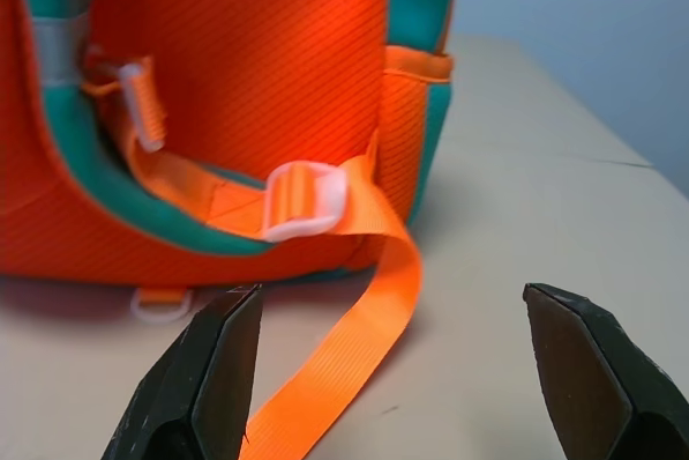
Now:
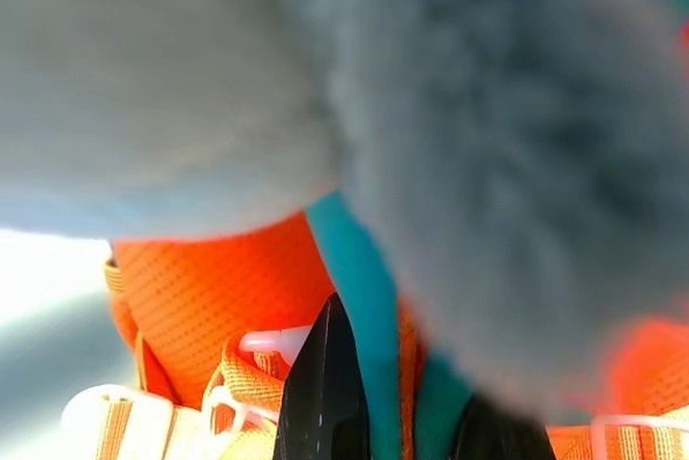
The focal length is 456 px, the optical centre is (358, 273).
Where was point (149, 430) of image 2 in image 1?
out of view
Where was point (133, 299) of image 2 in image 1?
out of view
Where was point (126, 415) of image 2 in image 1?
out of view
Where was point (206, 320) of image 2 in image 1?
out of view
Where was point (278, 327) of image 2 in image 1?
out of view
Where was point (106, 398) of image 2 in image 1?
out of view
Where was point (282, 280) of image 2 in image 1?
out of view
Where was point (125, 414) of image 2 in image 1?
out of view
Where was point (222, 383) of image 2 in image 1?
out of view
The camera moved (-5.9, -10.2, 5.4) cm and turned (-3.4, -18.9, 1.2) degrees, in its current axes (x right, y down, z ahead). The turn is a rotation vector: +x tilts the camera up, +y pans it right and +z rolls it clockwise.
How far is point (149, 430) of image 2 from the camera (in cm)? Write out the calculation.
Same point in image 1: out of view, so can't triangulate
Estimated depth: about 13.4 cm
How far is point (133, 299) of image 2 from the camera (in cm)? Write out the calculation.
Same point in image 1: out of view, so can't triangulate
Estimated depth: about 13.4 cm
